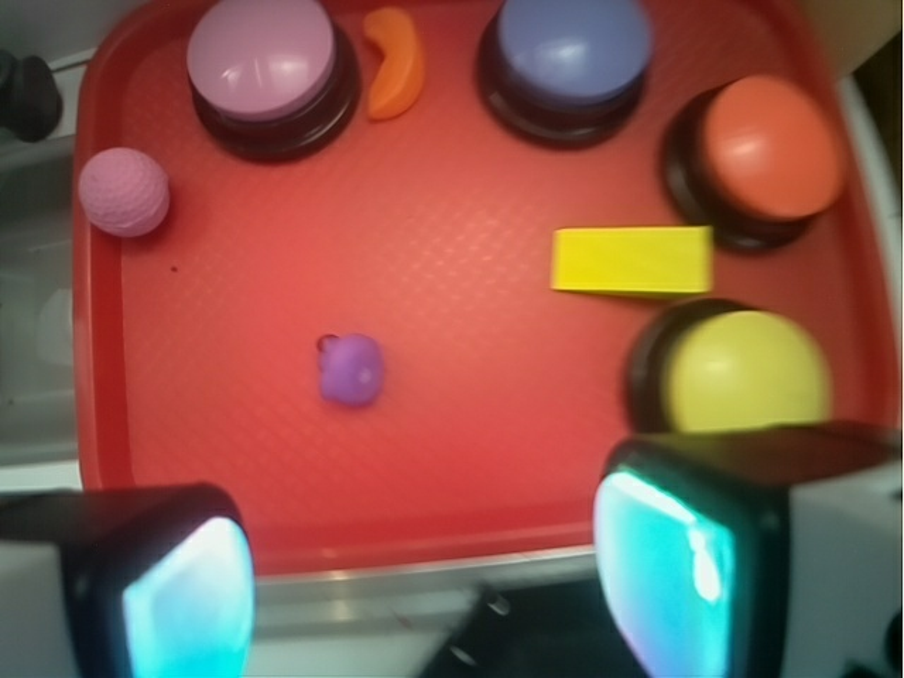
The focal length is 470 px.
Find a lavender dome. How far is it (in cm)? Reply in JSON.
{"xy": [262, 57], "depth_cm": 20.5}
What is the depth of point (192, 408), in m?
0.223
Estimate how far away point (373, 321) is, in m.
0.226
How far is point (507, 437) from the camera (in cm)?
21.9
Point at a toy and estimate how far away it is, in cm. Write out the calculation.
Pixel: (349, 369)
Endpoints: (351, 334), (351, 407)
Size in pixels = 407 − 334 = 73 px
Real size ≈ 3.3 cm
Distance from the camera = focal length × real size ÷ size in pixels = 470 × 3.3 ÷ 73 = 21.2 cm
